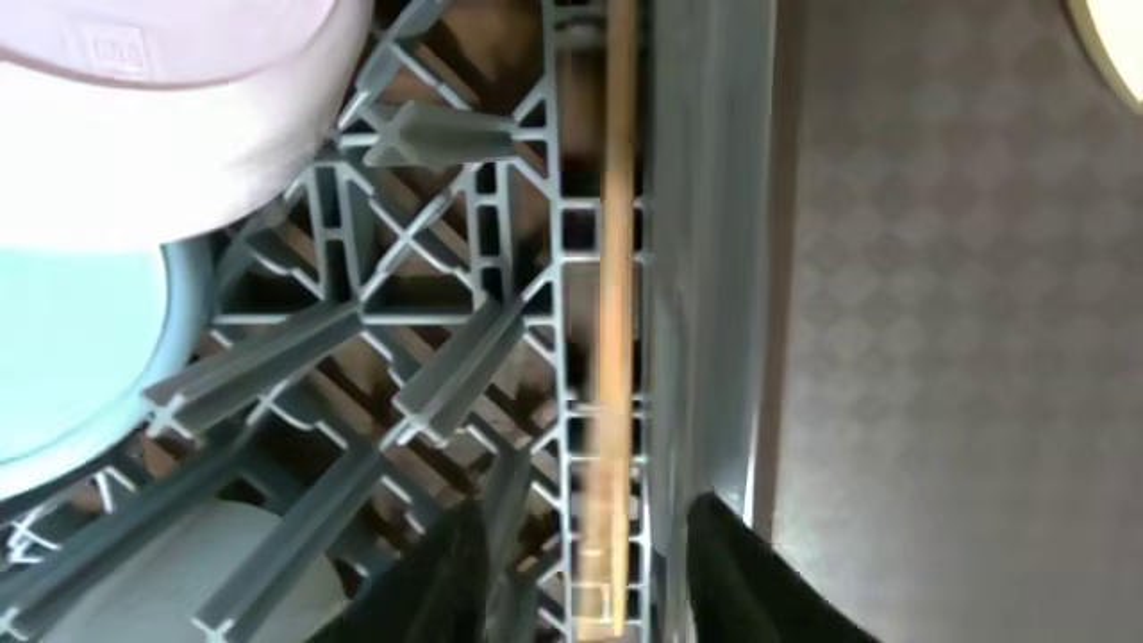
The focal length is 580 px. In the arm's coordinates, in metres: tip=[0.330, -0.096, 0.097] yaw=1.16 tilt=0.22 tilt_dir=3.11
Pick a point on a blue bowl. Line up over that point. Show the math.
Blue bowl: at (72, 359)
Spot straight below the gripper: (596, 357)
Error right in the image ≈ -0.112 m
Error up in the image ≈ 0.014 m
Image right, in the arm's axes = (cos(yaw), sin(yaw)) = (cos(1.16), sin(1.16)) = (0.399, 0.917)
Image up, in the arm's axes = (-sin(yaw), cos(yaw)) = (-0.917, 0.399)
Move = error right × image right + error up × image up = -0.112 × (0.399, 0.917) + 0.014 × (-0.917, 0.399) = (-0.058, -0.097) m
New position = tip + move = (0.330, -0.096) + (-0.058, -0.097) = (0.272, -0.193) m
Length of the move = √((-0.058)² + (-0.097)²) = 0.113 m
Lined up to begin with (within 0.02 m)? 0.113 ≥ 0.02, so no
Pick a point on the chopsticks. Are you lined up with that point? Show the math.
Chopsticks: at (617, 322)
Spot straight below the gripper: (596, 357)
Error right in the image ≈ 0.007 m
Error up in the image ≈ 0.012 m
Image right, in the arm's axes = (cos(yaw), sin(yaw)) = (cos(1.16), sin(1.16)) = (0.399, 0.917)
Image up, in the arm's axes = (-sin(yaw), cos(yaw)) = (-0.917, 0.399)
Move = error right × image right + error up × image up = 0.007 × (0.399, 0.917) + 0.012 × (-0.917, 0.399) = (-0.008, 0.011) m
New position = tip + move = (0.330, -0.096) + (-0.008, 0.011) = (0.322, -0.085) m
Length of the move = √((-0.008)² + 0.011²) = 0.014 m
Lined up (within 0.02 m)? 0.014 < 0.02, so yes
